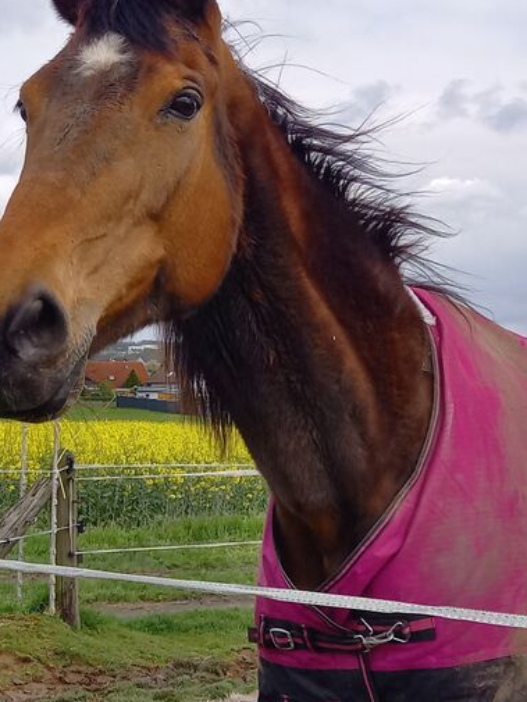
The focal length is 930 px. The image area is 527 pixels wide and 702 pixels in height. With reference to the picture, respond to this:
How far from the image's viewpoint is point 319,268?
2435mm

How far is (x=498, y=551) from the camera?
222 cm

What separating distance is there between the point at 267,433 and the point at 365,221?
68 cm

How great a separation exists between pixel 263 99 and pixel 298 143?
0.16 m

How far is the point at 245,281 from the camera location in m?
2.34

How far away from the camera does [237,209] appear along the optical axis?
2286 millimetres

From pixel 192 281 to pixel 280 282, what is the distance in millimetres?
268

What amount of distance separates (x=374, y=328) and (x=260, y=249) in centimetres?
38

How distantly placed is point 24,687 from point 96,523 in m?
5.83

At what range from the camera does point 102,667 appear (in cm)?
675

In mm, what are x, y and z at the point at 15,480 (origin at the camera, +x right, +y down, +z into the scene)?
(-3155, 1647, 11912)

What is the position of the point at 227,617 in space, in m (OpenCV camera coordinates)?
(-0.32, 2.36, 8.35)

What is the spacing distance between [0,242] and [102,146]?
0.33m

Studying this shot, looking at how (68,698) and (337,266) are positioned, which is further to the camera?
(68,698)

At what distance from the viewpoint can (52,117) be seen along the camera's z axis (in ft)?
6.80

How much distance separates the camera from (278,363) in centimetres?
235

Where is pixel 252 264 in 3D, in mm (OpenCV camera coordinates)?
(-28, -217, 2342)

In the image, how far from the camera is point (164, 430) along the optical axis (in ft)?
51.4

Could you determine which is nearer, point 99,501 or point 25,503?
point 25,503

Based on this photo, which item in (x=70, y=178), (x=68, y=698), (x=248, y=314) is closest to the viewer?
(x=70, y=178)

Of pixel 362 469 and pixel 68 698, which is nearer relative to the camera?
pixel 362 469

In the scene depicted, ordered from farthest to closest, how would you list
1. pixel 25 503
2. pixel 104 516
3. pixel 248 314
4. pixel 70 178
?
pixel 104 516 → pixel 25 503 → pixel 248 314 → pixel 70 178

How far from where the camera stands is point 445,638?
216 cm
